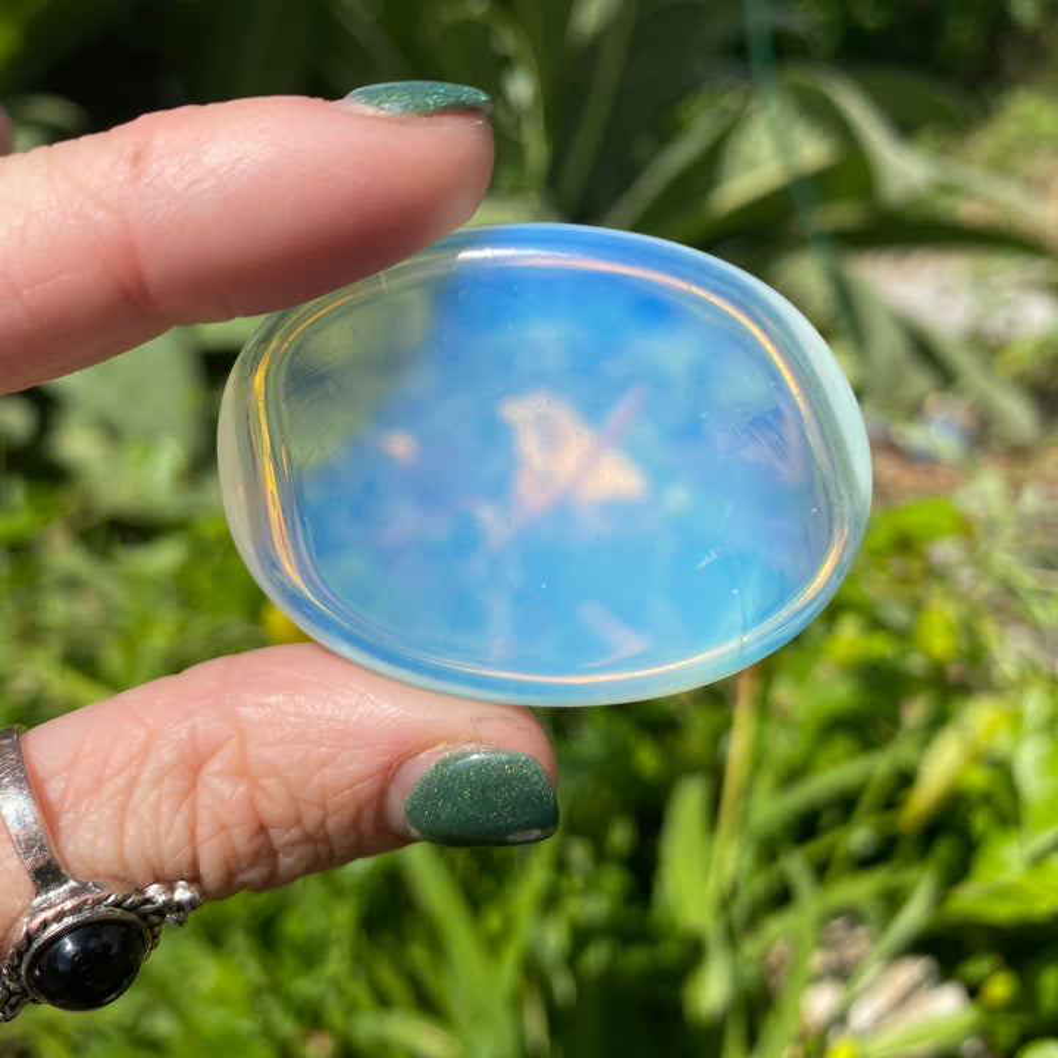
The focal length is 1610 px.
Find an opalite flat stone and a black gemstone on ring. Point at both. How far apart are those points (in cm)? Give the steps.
Opalite flat stone: pixel (547, 468), depth ≈ 14.1 cm
Black gemstone on ring: pixel (87, 963), depth ≈ 12.6 cm
Difference across the image ≈ 5.4 cm
Depth difference = 14.1 - 12.6 = 1.5 cm
Total distance = sqrt(difference across the image^2 + depth difference^2) = sqrt(5.4^2 + 1.5^2) = 5.6 cm
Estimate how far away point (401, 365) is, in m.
0.14
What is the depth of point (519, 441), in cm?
14.1
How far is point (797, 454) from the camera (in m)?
0.14
